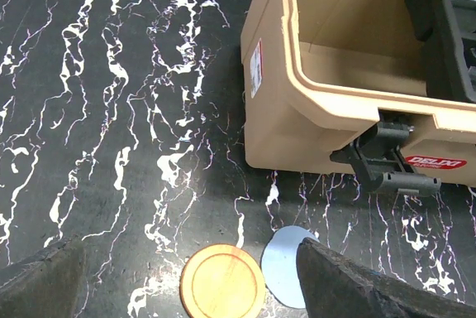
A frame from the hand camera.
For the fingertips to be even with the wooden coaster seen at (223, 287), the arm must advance 0.085 metres.
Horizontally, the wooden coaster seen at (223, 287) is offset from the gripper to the right.
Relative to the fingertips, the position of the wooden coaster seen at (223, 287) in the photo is lower.
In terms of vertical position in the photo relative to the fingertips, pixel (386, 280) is further down.
